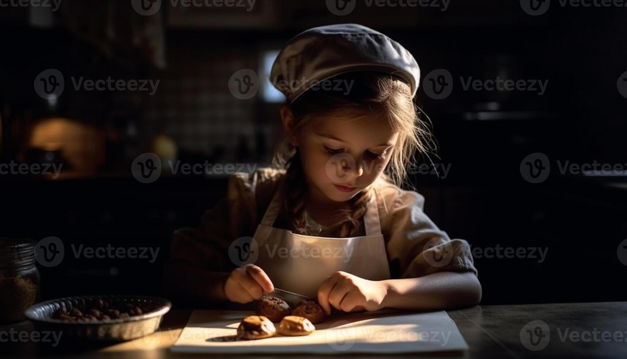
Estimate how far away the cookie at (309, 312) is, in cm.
96.8
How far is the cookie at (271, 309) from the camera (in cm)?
99.3
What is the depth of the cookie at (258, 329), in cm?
87.7
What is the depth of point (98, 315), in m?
0.832
